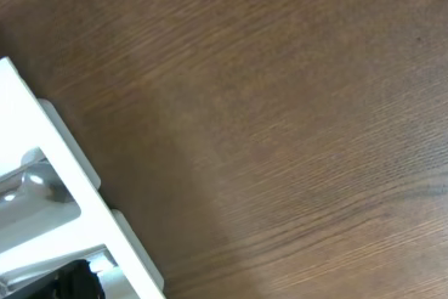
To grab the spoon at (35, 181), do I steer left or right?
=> Left
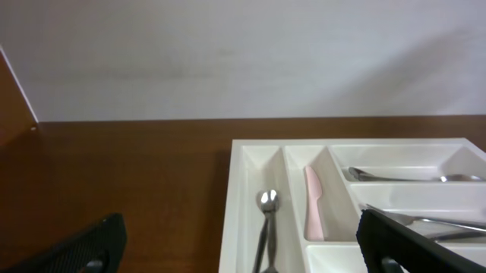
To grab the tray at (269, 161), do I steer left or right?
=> Right
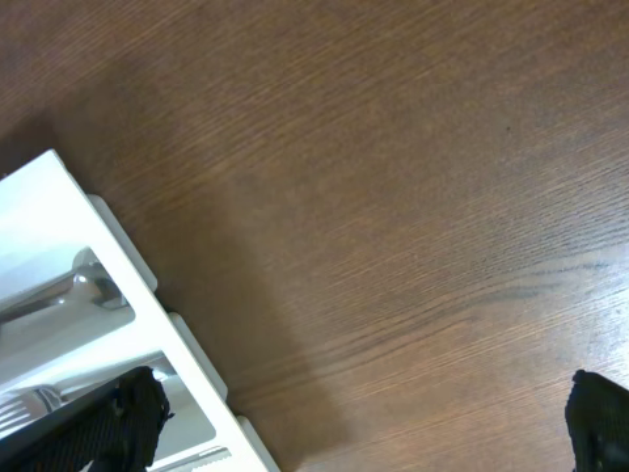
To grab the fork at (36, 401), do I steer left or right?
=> Left
